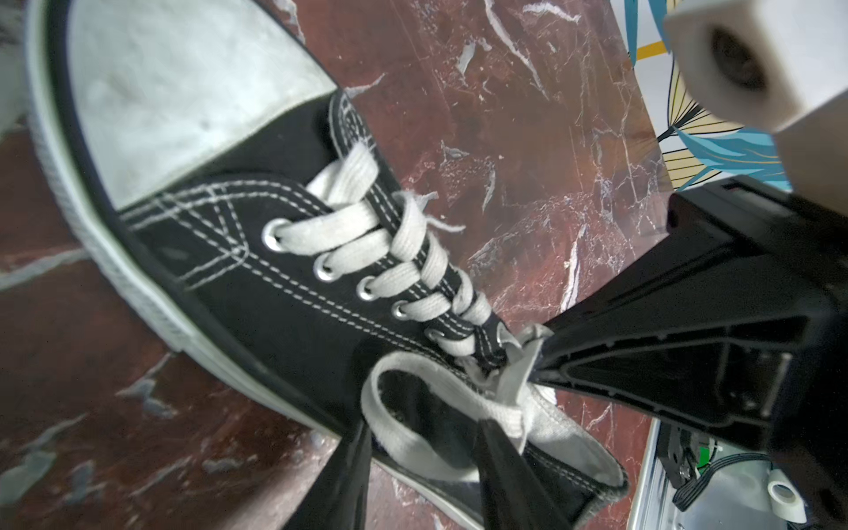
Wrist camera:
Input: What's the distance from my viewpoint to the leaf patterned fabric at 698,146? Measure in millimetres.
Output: 474 millimeters
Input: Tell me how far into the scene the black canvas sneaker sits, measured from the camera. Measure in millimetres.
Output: 75 millimeters
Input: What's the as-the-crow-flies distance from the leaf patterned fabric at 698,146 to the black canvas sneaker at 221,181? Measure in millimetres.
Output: 652 millimeters
